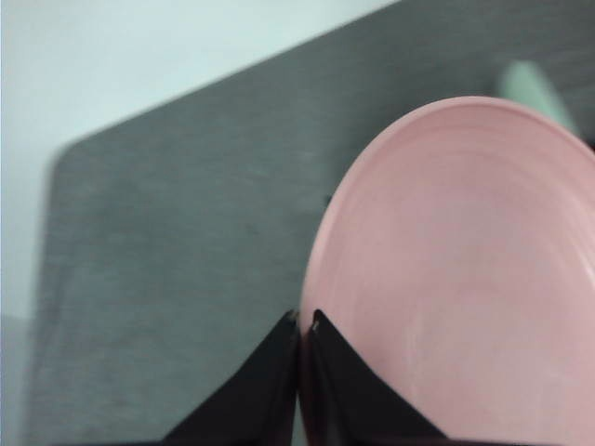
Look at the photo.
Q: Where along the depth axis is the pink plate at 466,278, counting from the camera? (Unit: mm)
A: About 161 mm.
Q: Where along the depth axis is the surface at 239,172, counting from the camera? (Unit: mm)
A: About 602 mm.
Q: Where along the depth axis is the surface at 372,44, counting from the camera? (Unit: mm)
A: About 615 mm.
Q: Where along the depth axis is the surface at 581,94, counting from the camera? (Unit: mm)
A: About 486 mm.
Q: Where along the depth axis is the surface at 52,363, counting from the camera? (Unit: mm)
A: About 574 mm.
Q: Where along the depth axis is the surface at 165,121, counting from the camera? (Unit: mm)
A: About 693 mm.
